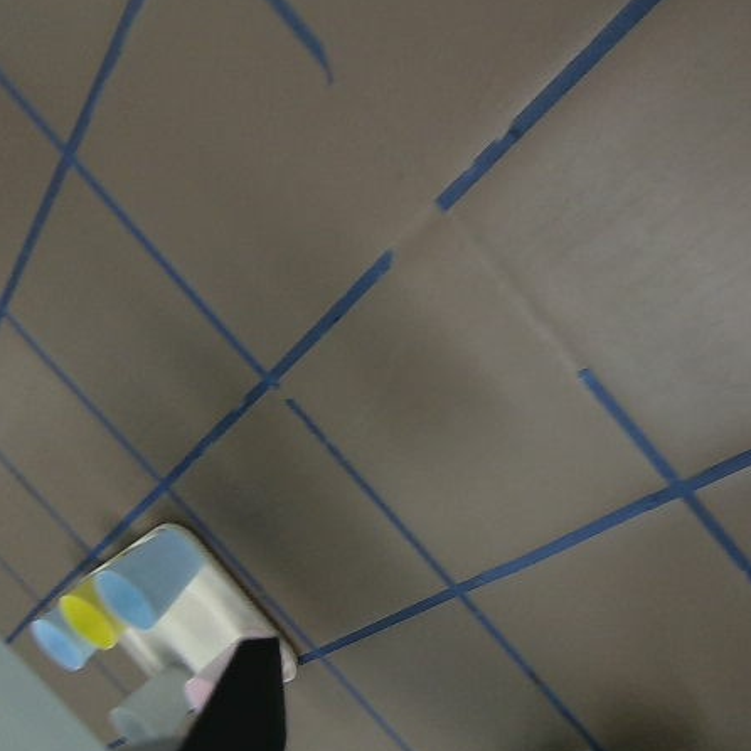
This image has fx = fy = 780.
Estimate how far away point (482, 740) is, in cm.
77.5
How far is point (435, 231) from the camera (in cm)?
49.5
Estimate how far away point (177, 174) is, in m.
0.564
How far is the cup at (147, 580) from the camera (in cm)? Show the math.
Real size ~ 10.4 cm
Edges: (111, 610), (194, 544)
Apparent size = sqrt((194 - 111)**2 + (610 - 544)**2) = 106 px
Distance from the camera = focal length * real size / apparent size = 780 * 10.4 / 106 = 76.5 cm
